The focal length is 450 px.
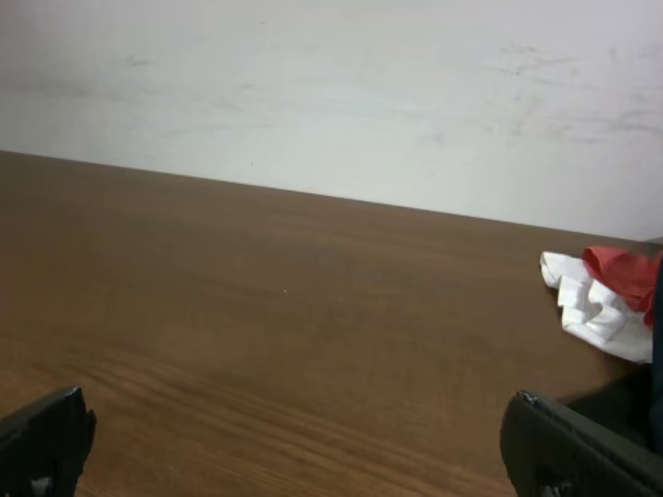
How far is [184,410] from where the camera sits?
1.002ft

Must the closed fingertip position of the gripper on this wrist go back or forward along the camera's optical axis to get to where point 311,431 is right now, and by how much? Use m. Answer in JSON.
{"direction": "forward", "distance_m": 0.203}

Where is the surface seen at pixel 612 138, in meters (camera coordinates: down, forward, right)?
(-0.124, 0.528, 0.316)

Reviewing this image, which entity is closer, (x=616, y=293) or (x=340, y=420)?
(x=340, y=420)

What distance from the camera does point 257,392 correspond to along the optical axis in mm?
325

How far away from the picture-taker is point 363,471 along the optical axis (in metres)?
0.28

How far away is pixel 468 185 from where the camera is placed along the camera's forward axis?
59.8 cm

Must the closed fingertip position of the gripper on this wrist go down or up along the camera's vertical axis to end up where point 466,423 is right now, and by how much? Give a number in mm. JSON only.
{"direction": "down", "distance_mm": 84}

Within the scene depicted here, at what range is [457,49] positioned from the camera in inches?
20.80

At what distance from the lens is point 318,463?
10.91 inches

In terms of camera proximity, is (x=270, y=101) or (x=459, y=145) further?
(x=270, y=101)

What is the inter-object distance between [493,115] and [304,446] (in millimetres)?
443

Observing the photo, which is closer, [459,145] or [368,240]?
[368,240]

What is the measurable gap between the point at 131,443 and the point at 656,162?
0.59m

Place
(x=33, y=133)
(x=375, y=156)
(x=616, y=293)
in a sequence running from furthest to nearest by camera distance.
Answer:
(x=33, y=133), (x=375, y=156), (x=616, y=293)

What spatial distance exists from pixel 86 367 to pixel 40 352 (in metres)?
0.05

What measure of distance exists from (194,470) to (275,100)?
1.610 feet

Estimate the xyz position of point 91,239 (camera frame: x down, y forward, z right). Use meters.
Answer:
(-0.011, 0.518, -0.289)

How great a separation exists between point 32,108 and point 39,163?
0.10 meters

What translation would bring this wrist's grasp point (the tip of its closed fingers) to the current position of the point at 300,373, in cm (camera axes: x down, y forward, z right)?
(6.2, 25.0, -1.7)

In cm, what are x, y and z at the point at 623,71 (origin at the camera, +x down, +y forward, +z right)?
(-18.8, 49.6, 30.8)

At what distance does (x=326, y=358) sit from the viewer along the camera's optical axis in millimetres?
360

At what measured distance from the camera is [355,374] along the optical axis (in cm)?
34.6

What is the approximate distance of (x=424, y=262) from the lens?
50.2 centimetres

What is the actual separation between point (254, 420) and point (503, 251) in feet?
1.17

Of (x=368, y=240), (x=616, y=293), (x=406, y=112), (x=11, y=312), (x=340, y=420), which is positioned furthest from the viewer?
(x=406, y=112)

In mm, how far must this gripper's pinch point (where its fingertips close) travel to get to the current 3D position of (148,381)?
274
